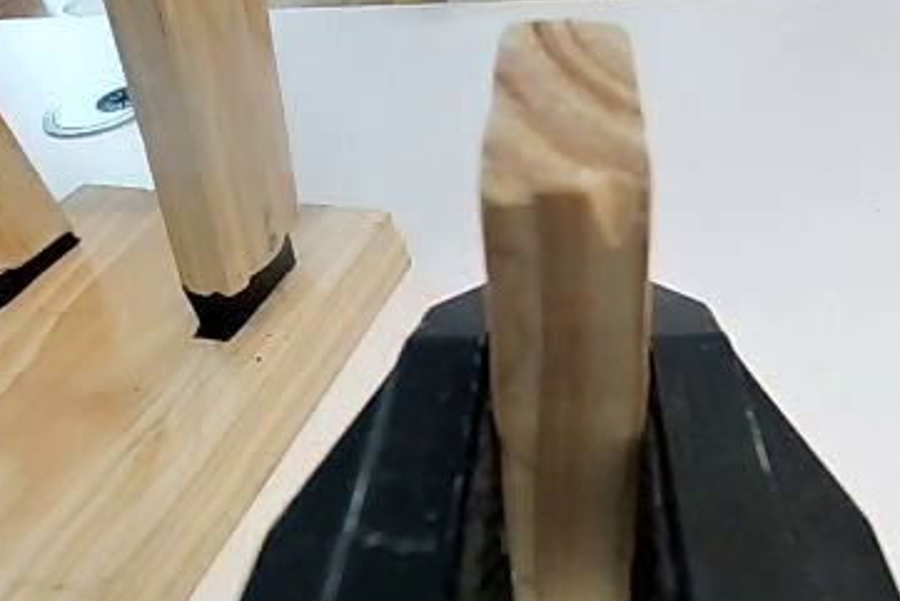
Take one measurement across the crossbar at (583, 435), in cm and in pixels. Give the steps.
True size ≈ 1.2 cm
Opposite edges: (499, 435), (641, 435)
Size in pixels = 641 - 499 = 142 px
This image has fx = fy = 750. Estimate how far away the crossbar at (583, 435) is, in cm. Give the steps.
Depth = focal length * true size / size in pixels = 750 * 1.2 / 142 = 6.3 cm
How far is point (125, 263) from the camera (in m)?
0.255
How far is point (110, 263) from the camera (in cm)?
25.6
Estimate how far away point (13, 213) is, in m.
0.255
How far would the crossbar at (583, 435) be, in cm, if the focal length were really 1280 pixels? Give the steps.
Depth = focal length * true size / size in pixels = 1280 * 1.2 / 142 = 10.8 cm
